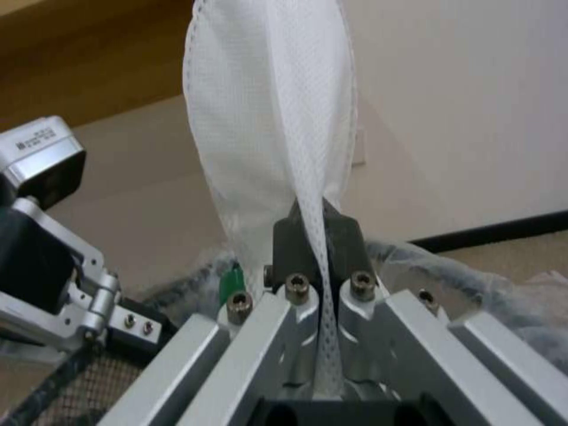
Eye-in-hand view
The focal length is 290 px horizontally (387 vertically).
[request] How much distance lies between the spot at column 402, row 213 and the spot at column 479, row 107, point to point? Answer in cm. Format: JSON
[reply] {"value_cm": 32.8}
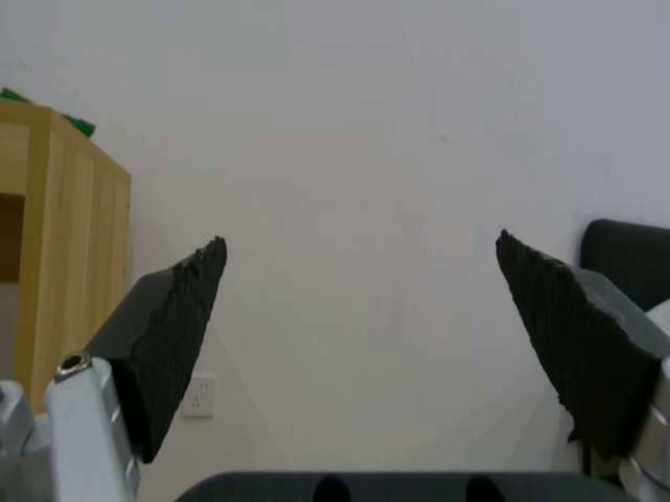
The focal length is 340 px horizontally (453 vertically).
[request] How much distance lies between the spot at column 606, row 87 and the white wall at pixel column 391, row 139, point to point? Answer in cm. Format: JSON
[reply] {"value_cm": 91.0}
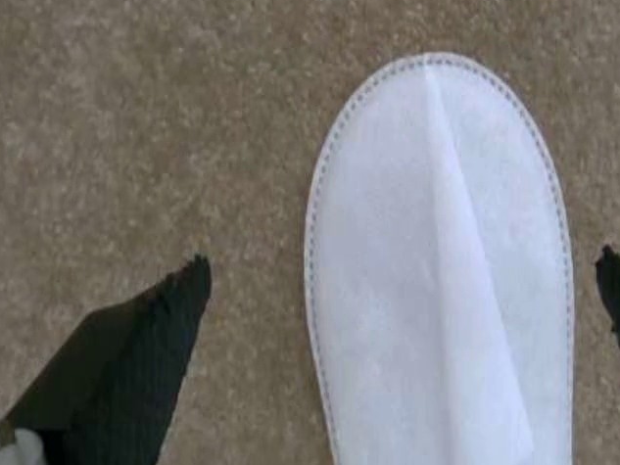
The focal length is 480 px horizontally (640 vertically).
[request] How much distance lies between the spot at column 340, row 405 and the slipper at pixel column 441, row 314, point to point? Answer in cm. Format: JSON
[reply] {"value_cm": 5.4}
